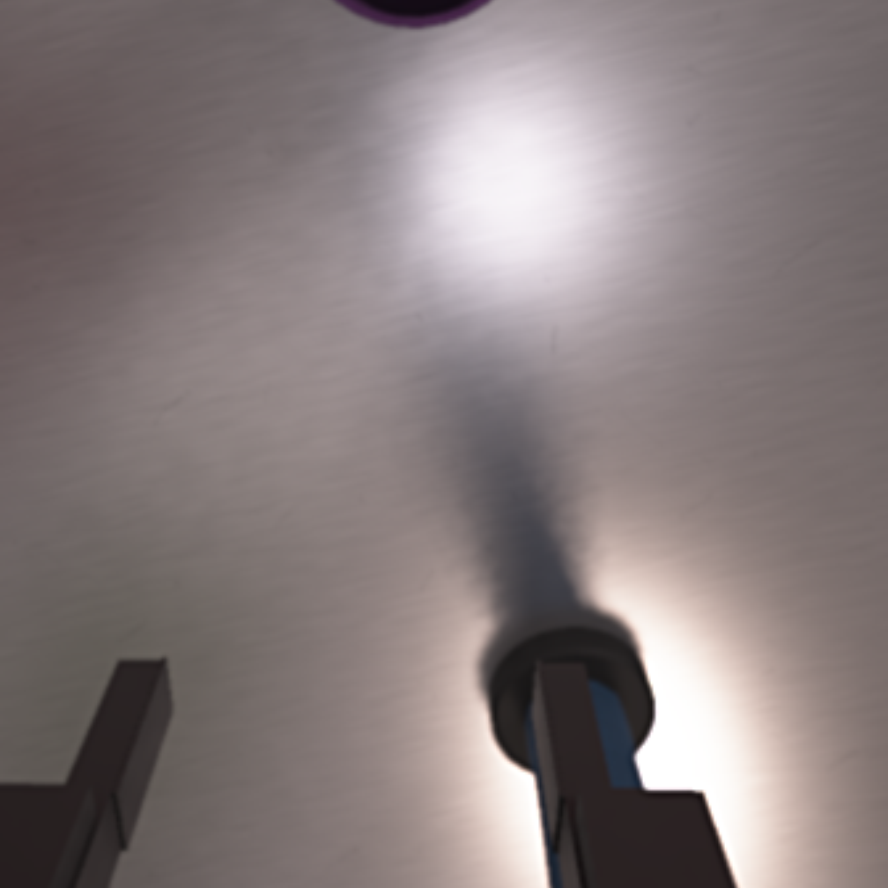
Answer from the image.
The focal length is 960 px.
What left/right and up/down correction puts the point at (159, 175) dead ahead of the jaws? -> left by 10.2 cm and up by 2.4 cm
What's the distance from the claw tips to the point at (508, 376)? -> 30.2 cm
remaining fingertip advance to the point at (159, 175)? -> 29.3 cm
